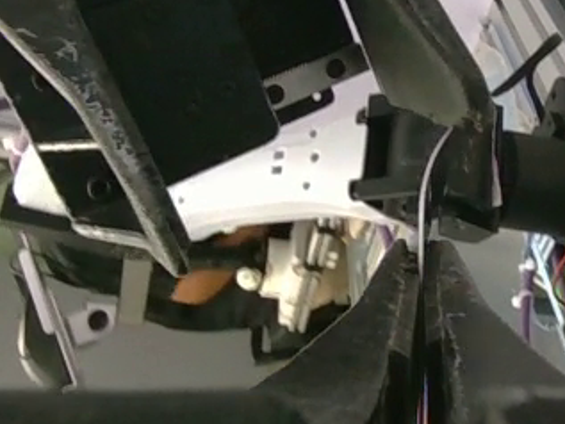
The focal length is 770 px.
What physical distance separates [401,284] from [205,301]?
5.098 feet

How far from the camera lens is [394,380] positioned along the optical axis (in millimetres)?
82

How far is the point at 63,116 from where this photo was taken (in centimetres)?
20.1

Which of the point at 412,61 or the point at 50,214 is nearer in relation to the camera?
the point at 412,61

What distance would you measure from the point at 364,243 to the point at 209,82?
36.20 inches

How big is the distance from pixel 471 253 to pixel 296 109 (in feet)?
1.56

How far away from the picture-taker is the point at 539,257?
539mm

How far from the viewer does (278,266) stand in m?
1.51

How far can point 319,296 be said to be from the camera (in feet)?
4.99

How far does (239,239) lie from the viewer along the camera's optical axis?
61.40 inches

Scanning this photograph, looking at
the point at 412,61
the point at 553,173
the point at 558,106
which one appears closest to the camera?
the point at 412,61

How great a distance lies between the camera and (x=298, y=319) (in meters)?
1.54

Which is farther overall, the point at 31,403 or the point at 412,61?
the point at 412,61

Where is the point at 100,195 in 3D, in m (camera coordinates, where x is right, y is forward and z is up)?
(-0.045, 0.207, 0.005)

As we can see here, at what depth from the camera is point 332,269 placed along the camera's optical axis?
1.48 metres

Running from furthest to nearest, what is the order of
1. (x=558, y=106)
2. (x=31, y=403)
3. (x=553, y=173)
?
(x=558, y=106)
(x=553, y=173)
(x=31, y=403)

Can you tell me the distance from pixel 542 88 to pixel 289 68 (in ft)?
1.32

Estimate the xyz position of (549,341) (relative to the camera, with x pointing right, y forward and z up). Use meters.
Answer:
(0.181, 0.505, -0.088)

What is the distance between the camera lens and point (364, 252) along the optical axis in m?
1.12

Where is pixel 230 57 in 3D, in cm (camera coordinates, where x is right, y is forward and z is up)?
(-1.3, 21.5, 4.2)

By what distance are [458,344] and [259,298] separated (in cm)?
158.4

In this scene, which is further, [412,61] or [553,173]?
[553,173]
